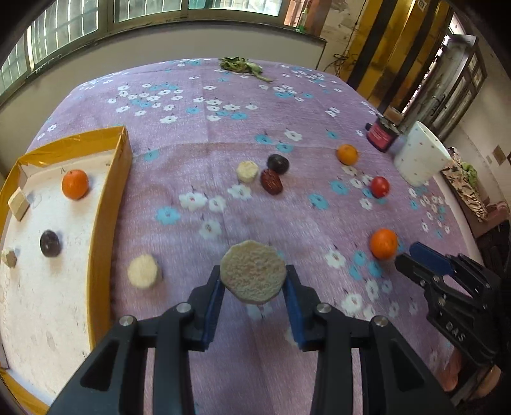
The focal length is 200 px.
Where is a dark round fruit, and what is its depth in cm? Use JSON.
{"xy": [277, 163], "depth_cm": 20.3}
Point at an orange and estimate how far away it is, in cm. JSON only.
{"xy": [384, 239], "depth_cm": 17.6}
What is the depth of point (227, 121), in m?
0.258
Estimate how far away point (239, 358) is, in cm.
12.5
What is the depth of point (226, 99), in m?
0.296
